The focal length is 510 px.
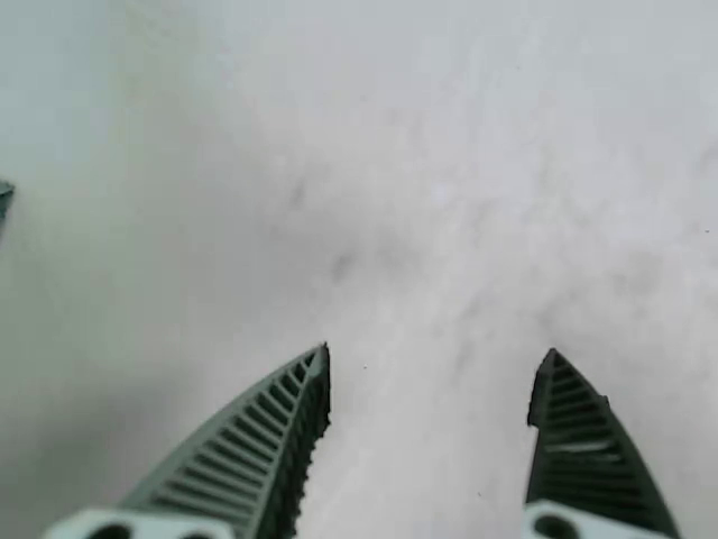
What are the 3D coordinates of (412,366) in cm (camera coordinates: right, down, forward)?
(2.1, 3.3, 16.3)

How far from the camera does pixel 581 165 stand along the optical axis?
16.6 cm

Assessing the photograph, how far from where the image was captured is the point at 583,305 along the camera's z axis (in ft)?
0.536

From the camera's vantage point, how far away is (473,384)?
0.533 ft

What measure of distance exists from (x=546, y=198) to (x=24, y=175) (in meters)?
0.170

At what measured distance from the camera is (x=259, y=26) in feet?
0.558

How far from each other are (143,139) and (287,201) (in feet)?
0.170

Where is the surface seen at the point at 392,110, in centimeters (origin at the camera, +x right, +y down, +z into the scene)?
(1.4, -5.0, 16.7)

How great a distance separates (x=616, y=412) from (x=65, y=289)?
0.180 metres

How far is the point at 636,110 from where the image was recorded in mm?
167

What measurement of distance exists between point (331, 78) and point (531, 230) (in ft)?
0.269

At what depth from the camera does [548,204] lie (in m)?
0.165

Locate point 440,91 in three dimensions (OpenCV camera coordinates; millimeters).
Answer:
(30, -56, 167)

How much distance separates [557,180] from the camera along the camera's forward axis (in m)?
0.165

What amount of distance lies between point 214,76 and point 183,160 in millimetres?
30

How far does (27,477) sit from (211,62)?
14.6 cm

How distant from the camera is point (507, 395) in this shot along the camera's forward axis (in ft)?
0.533

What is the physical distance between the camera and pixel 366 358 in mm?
163
